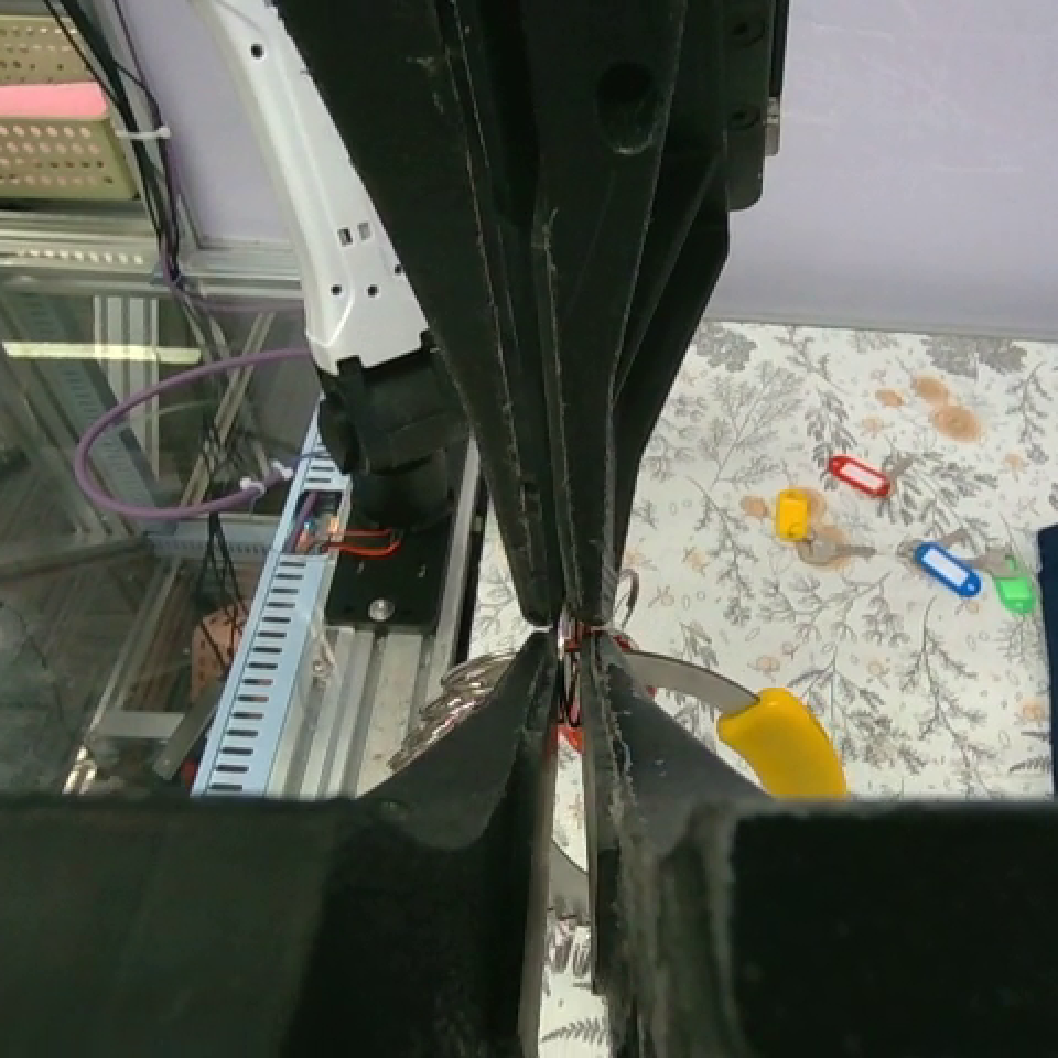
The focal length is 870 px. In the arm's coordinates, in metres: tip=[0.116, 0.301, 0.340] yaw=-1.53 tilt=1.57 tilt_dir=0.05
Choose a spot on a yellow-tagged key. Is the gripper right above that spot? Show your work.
Yellow-tagged key: pixel (785, 739)
Where the gripper would land: (572, 646)
Error right in the picture: about 0.043 m
Error up in the picture: about -0.003 m
Picture right, in the arm's axes = (cos(yaw), sin(yaw)) = (cos(-1.53), sin(-1.53)) = (0.041, -0.999)
Picture up, in the arm's axes = (-sin(yaw), cos(yaw)) = (0.999, 0.041)
Move = error right * picture right + error up * picture up = 0.043 * (0.041, -0.999) + (-0.003) * (0.999, 0.041) = (-0.001, -0.043) m
Goal = tip + move = (0.116, 0.301) + (-0.001, -0.043) = (0.115, 0.258) m
Length of the move = sqrt((-0.001)^2 + (-0.043)^2) = 0.043 m
Lined up (within 0.02 m)? 0.043 >= 0.02, so no
